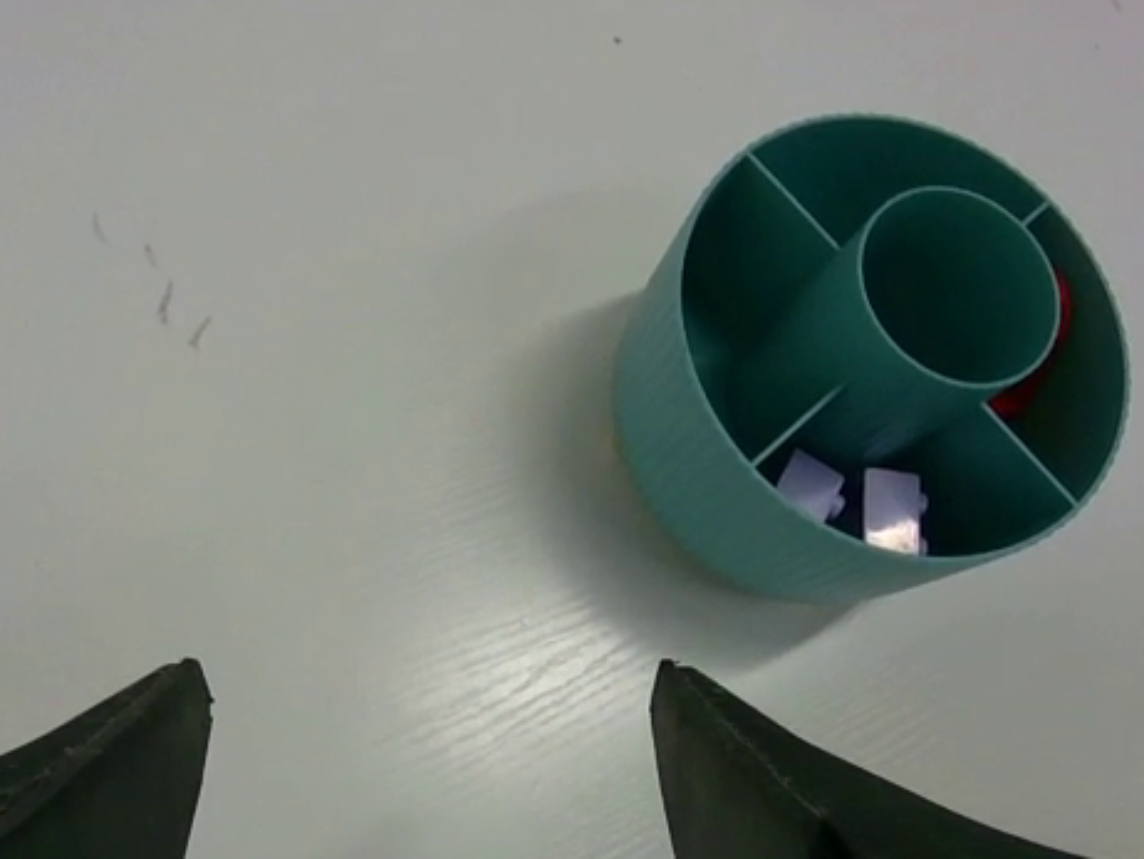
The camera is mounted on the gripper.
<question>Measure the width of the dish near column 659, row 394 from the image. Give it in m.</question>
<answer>approx. 0.163m</answer>
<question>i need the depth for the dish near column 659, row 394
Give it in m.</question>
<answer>approx. 0.304m</answer>
